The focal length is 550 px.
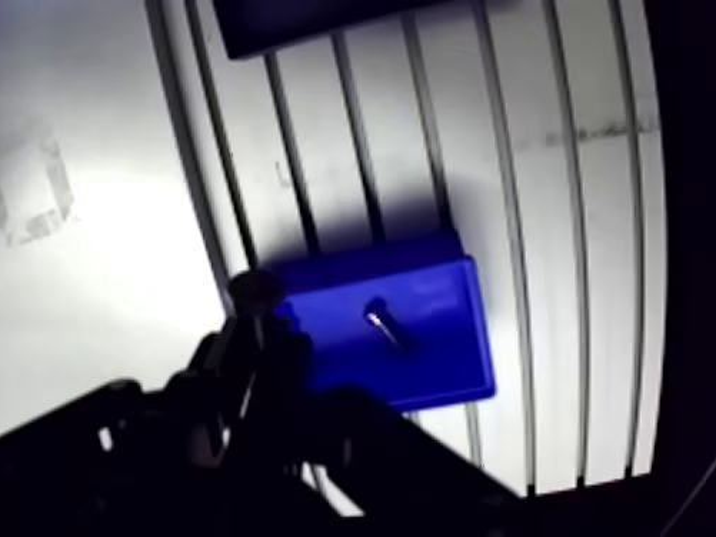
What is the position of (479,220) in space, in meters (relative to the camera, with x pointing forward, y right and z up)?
(0.392, 0.088, 0.035)

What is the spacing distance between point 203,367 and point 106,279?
32.8 cm

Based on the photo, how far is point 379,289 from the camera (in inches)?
16.35

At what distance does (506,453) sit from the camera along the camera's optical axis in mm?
462

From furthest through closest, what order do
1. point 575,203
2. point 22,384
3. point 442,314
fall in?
point 22,384 → point 442,314 → point 575,203

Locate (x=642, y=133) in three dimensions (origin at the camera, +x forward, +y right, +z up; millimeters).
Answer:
(355, 209, 100)

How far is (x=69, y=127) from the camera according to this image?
38.3 centimetres

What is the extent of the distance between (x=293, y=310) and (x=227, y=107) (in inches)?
6.45

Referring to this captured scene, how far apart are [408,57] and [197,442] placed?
12.33 inches

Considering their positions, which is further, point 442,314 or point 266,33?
point 442,314

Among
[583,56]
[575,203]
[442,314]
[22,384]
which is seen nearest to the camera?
[583,56]

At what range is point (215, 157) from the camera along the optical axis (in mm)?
395

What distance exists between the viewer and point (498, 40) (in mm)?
346

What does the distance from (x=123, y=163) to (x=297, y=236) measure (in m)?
0.148

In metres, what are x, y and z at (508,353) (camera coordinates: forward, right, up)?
(0.427, 0.121, -0.068)

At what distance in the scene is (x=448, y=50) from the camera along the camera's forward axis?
1.157 feet

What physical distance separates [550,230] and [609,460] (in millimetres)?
240

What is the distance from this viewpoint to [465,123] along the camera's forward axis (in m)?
0.369

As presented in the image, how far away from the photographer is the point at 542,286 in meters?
0.405

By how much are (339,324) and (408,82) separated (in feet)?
0.630

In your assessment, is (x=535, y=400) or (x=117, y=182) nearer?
(x=117, y=182)

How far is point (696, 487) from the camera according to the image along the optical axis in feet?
5.213

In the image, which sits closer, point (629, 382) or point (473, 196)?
point (473, 196)
